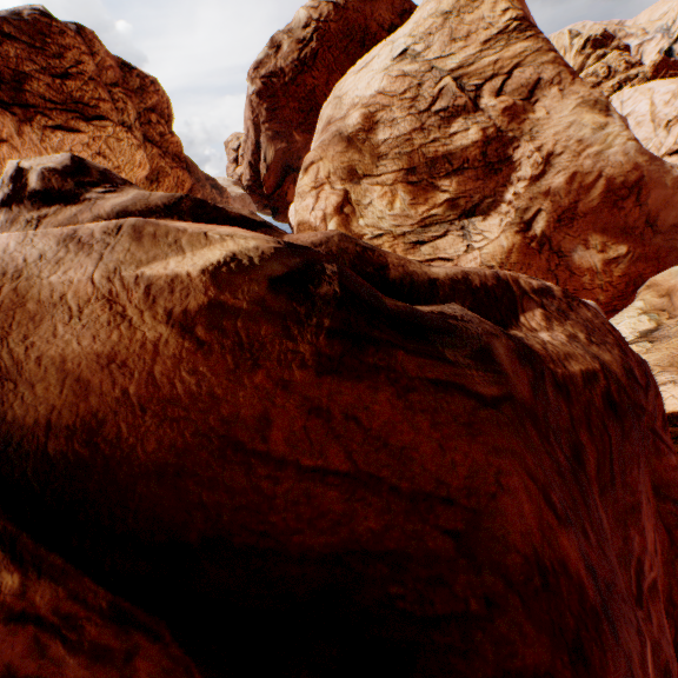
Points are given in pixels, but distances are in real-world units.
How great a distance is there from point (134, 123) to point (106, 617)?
1277 inches

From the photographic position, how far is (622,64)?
5962cm

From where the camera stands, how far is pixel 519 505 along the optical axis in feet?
11.4

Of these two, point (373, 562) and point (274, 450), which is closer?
point (274, 450)

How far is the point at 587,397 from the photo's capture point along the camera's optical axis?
6142 millimetres

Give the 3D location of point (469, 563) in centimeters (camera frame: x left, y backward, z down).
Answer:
(-114, -326, 197)

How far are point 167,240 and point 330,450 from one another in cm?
234

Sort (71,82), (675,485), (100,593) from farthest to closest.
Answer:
(71,82), (675,485), (100,593)

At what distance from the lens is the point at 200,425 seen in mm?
2806

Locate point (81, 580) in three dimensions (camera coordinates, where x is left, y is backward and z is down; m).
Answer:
(1.87, -2.66, 1.76)

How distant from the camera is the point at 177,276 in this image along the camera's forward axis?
3.10 meters

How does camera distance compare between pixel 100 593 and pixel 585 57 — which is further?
pixel 585 57

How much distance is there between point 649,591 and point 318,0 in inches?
2382

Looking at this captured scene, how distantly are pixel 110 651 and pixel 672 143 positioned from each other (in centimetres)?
5861

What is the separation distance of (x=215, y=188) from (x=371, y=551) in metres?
40.5

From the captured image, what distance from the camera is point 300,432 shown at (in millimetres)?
2915

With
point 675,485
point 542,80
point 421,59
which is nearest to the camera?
point 675,485

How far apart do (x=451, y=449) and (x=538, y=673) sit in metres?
2.00

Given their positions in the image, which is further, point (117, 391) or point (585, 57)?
point (585, 57)

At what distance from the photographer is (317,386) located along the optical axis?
299 cm

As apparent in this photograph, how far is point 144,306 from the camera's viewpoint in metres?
3.03

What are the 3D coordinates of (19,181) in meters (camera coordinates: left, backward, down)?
(5.49, -6.48, -2.69)

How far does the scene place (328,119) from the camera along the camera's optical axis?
100ft
